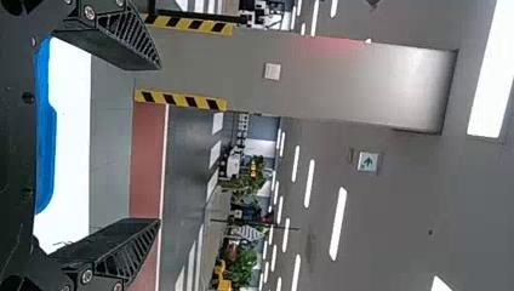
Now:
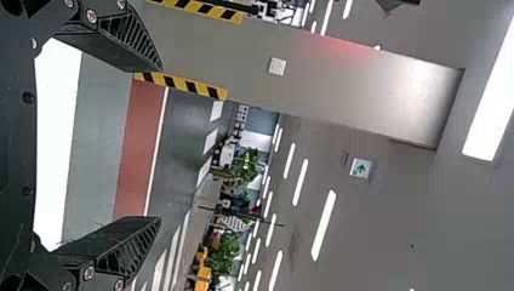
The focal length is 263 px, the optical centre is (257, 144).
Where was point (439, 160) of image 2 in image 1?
[445, 144]
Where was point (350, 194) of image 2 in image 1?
[361, 189]
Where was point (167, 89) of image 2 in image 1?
[168, 107]
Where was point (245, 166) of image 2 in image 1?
[252, 174]
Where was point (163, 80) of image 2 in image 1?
[163, 99]
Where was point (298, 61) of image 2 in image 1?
[292, 63]
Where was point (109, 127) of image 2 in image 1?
[116, 151]
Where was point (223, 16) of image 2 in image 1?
[214, 29]
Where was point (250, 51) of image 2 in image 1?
[244, 60]
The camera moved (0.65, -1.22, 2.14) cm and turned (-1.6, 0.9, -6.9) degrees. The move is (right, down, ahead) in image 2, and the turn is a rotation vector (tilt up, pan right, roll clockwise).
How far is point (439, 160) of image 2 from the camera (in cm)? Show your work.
Same point in image 1: (445, 144)
Lens distortion: small
With the camera's turn undone = (445, 144) rotated by (1.6, -0.9, 6.9) degrees = (438, 159)
Shift in x = 438 − 439 = -1 px, too small to triangulate
Estimated depth ≈ 222.3 cm
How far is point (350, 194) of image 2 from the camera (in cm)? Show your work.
Same point in image 1: (361, 189)
Lens distortion: small
With the camera's turn undone = (361, 189) rotated by (1.6, -0.9, 6.9) degrees = (350, 193)
Shift in y = 193 − 194 = -1 px, too small to triangulate
Estimated depth ≈ 379.3 cm
